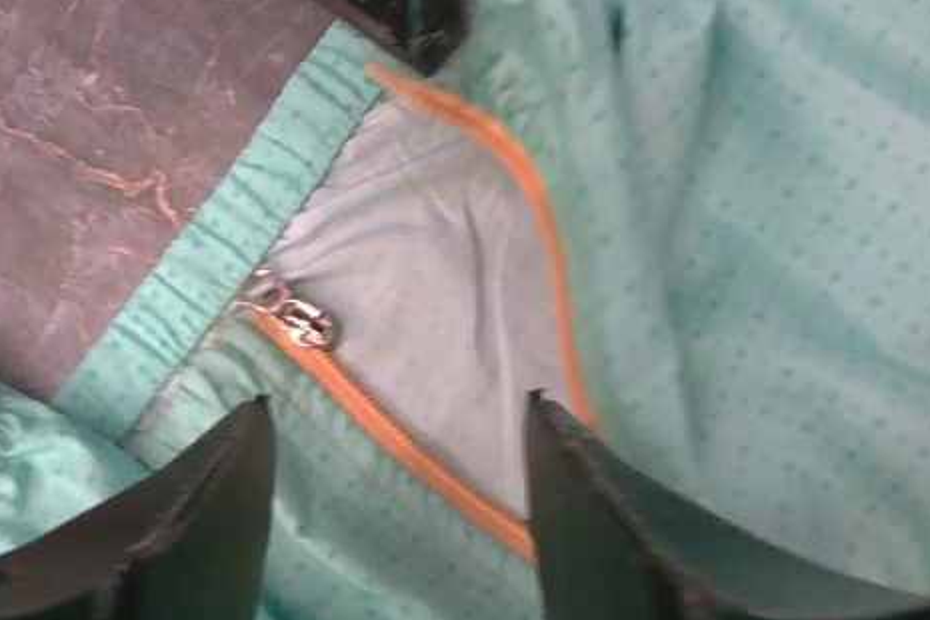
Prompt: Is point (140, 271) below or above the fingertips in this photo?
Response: above

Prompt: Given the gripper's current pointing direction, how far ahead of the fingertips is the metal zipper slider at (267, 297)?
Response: approx. 55 millimetres

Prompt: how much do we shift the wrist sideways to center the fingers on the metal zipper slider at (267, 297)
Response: left by 32 millimetres

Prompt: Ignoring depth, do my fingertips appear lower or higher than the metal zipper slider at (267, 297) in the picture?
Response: lower

